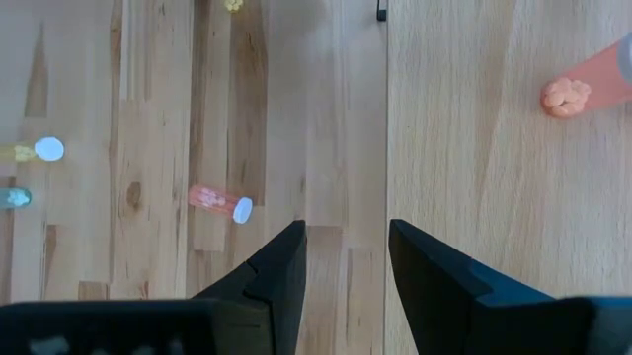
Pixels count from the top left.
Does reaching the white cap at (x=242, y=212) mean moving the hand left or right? left
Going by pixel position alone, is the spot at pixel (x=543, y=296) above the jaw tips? No
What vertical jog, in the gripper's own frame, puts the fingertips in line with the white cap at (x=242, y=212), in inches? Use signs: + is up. -3.6
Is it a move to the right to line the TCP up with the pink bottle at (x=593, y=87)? Yes
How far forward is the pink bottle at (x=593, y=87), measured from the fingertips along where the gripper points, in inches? 2.0
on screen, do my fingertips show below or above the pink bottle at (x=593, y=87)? Below
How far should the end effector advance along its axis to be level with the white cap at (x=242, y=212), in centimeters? 19.7
